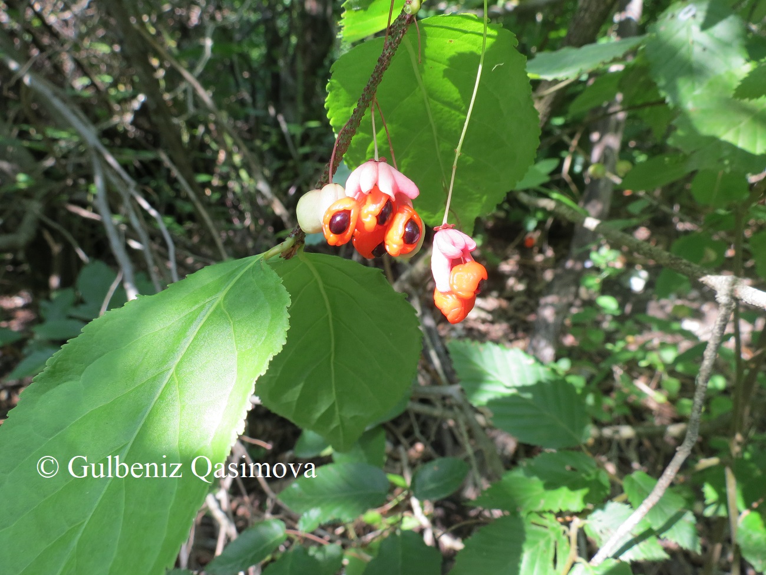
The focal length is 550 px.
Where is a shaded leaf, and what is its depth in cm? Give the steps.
Pixel: (444, 111)
Edge pixels: (365, 42), (519, 178)
Size in the image = √((519 − 365)² + (178 − 42)²) = 205 px
Real size ≈ 4.0 cm
Depth = focal length × real size ÷ size in the image = 550 × 4.0 ÷ 205 = 10.7 cm
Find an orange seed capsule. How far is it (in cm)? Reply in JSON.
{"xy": [403, 232], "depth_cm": 8.9}
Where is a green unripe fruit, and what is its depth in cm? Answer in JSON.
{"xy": [317, 206], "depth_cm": 9.3}
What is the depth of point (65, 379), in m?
0.091
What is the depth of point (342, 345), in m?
0.122
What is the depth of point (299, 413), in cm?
12.8
